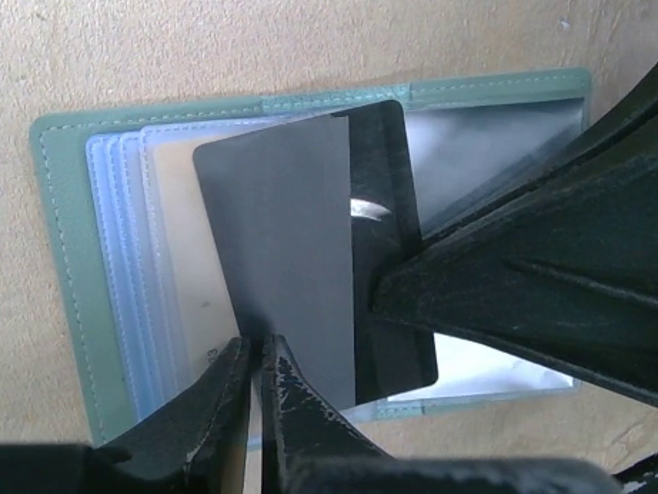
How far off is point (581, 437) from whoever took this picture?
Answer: ~0.223 m
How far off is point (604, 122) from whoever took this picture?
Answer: ~0.145 m
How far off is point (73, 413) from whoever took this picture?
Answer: ~0.148 m
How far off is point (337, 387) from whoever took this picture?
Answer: ~0.161 m
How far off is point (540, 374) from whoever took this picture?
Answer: ~0.197 m
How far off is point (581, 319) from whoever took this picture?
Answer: ~0.142 m
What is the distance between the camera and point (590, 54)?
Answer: ~0.189 m
